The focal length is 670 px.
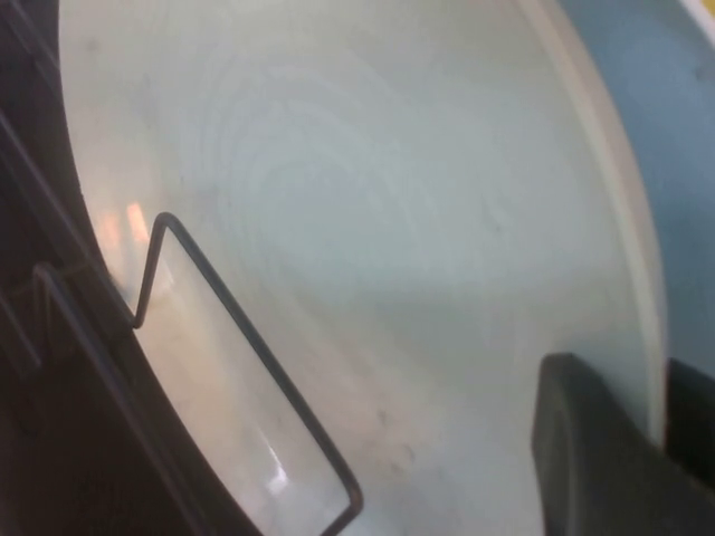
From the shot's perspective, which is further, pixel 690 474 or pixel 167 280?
pixel 167 280

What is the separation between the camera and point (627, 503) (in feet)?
0.230

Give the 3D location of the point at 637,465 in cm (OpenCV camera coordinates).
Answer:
(3.3, 2.2, 7.8)

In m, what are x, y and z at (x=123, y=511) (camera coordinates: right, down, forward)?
(-0.066, 0.070, 0.201)

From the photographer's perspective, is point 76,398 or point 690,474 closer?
point 690,474

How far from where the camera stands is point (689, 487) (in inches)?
2.89

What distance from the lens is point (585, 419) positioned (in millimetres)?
90

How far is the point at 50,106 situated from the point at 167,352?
0.109 m

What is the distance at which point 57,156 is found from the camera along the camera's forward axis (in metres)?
0.245

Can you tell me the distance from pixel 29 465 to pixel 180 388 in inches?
1.87

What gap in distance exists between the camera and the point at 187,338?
0.220 m

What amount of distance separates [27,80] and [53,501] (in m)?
0.156

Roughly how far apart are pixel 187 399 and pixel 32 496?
0.165ft

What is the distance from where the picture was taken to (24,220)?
0.233 meters

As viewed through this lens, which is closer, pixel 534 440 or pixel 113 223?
pixel 534 440

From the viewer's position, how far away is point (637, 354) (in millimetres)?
105

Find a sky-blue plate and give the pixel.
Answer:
(670, 134)

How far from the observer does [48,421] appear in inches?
8.17
